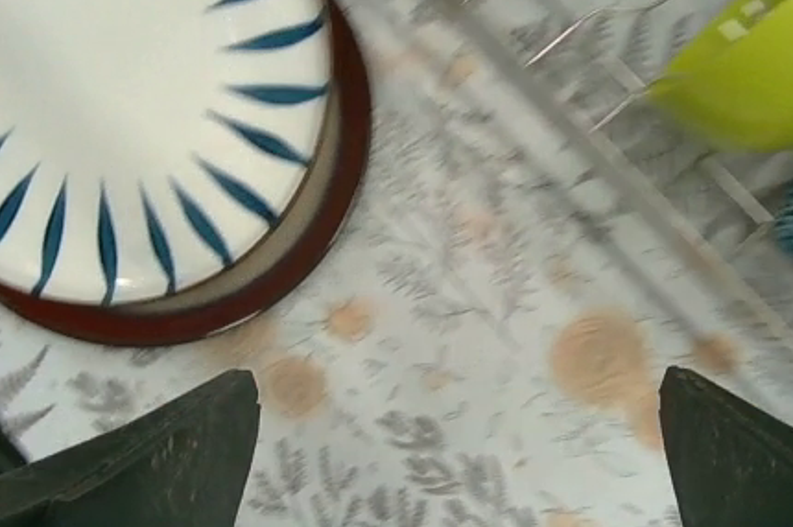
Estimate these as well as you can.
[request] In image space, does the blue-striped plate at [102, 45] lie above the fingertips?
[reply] Yep.
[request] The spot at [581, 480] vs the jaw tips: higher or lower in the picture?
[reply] Lower.
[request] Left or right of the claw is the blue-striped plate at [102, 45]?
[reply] Left.
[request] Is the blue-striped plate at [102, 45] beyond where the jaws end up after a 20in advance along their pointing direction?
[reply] Nope.
